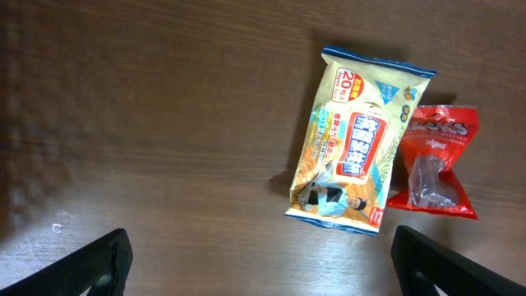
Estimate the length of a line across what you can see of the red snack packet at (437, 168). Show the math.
Physical size ≈ 14.4 cm
Edges: (432, 213), (446, 106)
Apparent size = √((446 - 432)² + (213 - 106)²) = 108 px
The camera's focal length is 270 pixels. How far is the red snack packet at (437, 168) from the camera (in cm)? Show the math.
Distance from the camera = focal length · physical size / apparent size = 270 · 14.4 / 108 = 36.0 cm
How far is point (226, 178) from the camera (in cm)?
35.5
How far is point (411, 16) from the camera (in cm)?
33.7
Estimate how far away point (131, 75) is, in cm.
31.5
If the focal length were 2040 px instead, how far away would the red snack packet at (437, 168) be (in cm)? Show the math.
Distance from the camera = focal length · physical size / apparent size = 2040 · 14.4 / 108 = 272.0 cm
